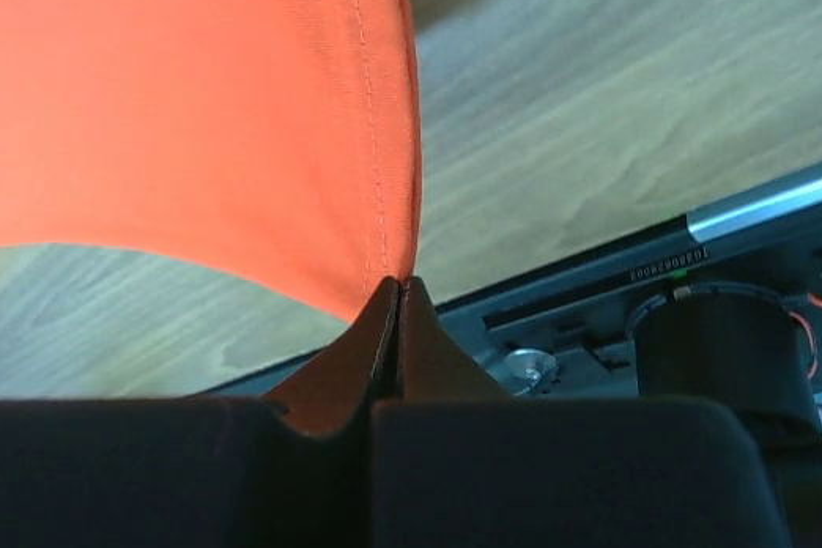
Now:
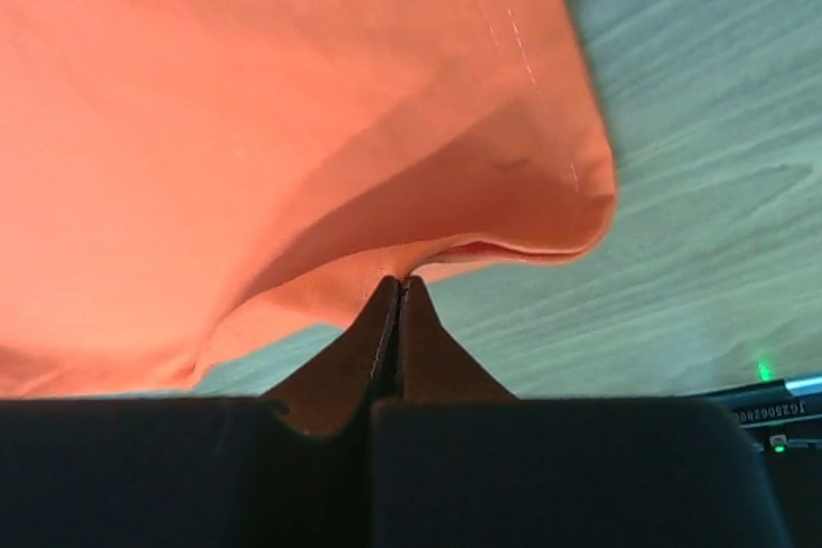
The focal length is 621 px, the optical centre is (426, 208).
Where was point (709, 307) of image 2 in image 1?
[593, 104]
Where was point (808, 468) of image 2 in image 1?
[711, 313]
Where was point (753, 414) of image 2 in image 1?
[657, 268]
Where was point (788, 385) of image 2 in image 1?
[690, 226]
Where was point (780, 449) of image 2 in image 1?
[683, 299]
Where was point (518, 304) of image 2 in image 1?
hidden
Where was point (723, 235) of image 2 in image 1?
out of view
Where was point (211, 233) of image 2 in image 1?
[51, 24]
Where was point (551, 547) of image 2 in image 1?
on the gripper
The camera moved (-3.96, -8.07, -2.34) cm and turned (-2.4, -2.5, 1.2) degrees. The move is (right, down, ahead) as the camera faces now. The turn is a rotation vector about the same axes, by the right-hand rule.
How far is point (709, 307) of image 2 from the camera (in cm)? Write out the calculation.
Same point in image 1: (593, 104)
Lens distortion: small
Without the rotation = (593, 104) rotated by (2.4, 2.5, -1.2) degrees = (621, 72)
Parallax in y = 72 - 307 = -235 px
Pixels from centre = 72 - 208 = -136 px
Depth = (focal length · move down - pixels from centre · move ahead) / parallax = (621 · (-8.07) - (-136) · (-2.34)) / (-235) = (-5011.47 - 318.24) / (-235) = -5329.71 / (-235) = 22.7 cm
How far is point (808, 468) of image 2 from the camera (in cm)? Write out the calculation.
Same point in image 1: (711, 313)
Lens distortion: small
Without the rotation = (711, 313) rotated by (2.4, 2.5, -1.2) degrees = (745, 282)
Parallax in y = 282 - 468 = -186 px
Pixels from centre = 282 - 208 = 74 px
Depth = (focal length · move down - pixels from centre · move ahead) / parallax = (621 · (-8.07) - 74 · (-2.34)) / (-186) = (-5011.47 - (-173.16)) / (-186) = -4838.31 / (-186) = 26.0 cm
